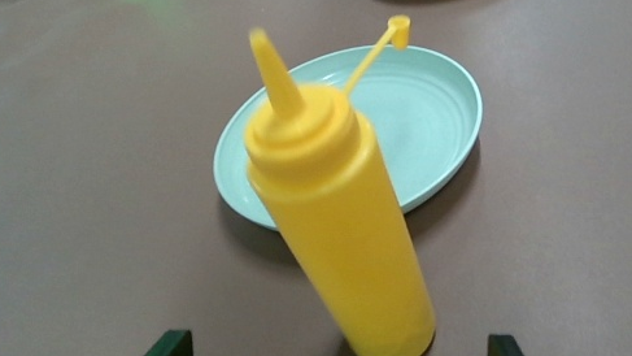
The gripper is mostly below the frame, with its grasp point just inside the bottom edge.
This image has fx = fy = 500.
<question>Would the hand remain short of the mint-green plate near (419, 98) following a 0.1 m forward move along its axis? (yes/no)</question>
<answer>Yes.</answer>
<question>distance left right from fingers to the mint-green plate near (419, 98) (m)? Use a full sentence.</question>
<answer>To line the gripper up with the mint-green plate near (419, 98), it needs to move 0.046 m to the right.</answer>
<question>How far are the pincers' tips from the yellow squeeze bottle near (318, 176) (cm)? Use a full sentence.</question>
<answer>The gap from the gripper tips to the yellow squeeze bottle near (318, 176) is around 5.7 cm.</answer>
